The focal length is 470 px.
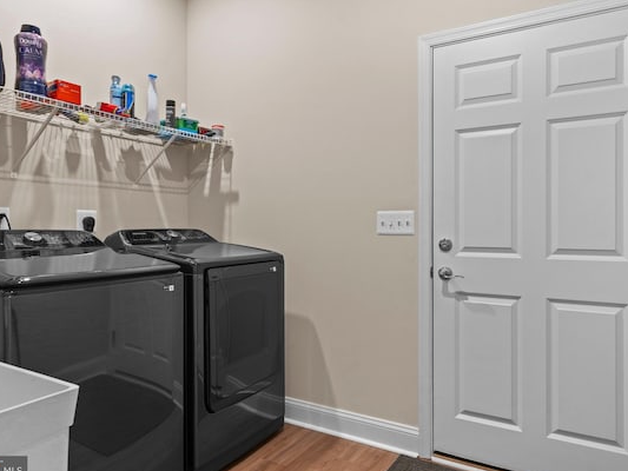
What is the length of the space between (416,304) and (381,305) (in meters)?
0.18

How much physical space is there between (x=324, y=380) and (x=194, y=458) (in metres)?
0.80

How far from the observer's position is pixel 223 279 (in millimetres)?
2031

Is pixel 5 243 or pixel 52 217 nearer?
pixel 5 243

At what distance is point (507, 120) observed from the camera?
199 centimetres

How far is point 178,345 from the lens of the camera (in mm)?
1863

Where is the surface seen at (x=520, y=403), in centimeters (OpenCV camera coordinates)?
(88, 71, 198)

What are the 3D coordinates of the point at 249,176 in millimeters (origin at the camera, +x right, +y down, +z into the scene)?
(-381, -352, 2763)

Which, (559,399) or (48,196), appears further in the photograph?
(48,196)

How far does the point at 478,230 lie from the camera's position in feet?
6.75

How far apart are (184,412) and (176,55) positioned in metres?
2.14

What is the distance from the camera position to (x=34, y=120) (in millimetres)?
2197

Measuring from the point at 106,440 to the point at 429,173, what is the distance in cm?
167

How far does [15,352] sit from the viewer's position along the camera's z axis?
1352mm

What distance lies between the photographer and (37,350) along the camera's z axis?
54.9 inches

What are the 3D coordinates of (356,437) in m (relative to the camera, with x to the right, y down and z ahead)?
(0.22, 1.02, 2.37)

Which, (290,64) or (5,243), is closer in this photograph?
(5,243)

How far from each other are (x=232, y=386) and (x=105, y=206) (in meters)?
1.22

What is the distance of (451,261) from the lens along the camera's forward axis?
2124 mm

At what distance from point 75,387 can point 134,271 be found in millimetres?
721

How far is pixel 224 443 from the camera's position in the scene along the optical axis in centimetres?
205
